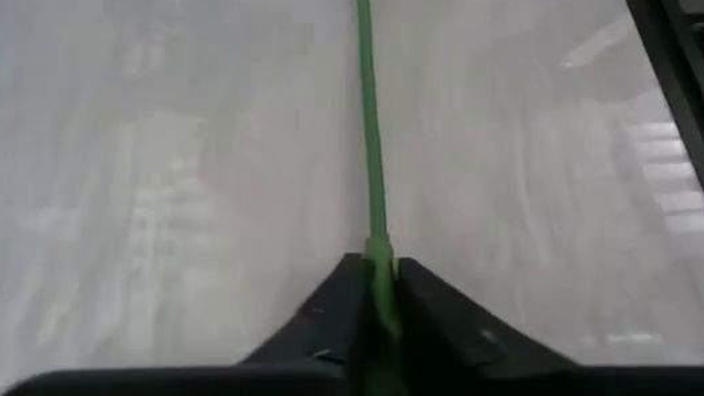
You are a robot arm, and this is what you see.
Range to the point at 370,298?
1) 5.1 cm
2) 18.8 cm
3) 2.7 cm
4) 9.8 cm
4
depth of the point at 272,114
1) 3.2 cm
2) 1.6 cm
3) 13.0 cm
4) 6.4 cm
3
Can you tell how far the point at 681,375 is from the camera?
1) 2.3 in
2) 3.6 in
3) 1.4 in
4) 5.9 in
3
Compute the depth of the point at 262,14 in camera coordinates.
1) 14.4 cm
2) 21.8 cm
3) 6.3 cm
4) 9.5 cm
1
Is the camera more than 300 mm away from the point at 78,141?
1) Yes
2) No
2
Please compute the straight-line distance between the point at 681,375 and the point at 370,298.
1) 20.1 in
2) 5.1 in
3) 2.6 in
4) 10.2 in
3
